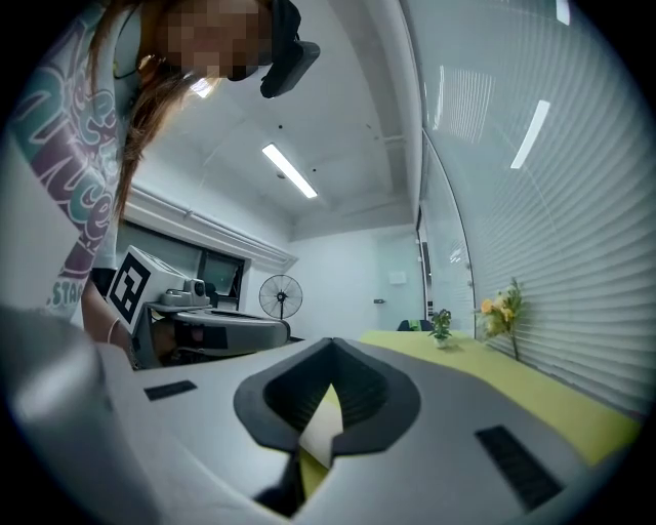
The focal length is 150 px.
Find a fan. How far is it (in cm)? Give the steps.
Location: (281, 294)
Opposite edges: (259, 297), (301, 297)
Apparent size = 301 - 259 = 42 px
Real size: about 78.1 cm
Distance = focal length * real size / apparent size = 150 * 78.1 / 42 = 278.9 cm
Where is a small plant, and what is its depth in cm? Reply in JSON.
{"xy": [441, 332], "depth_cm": 53.7}
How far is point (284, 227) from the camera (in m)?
3.925
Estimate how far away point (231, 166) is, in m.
2.425
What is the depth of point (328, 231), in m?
3.633
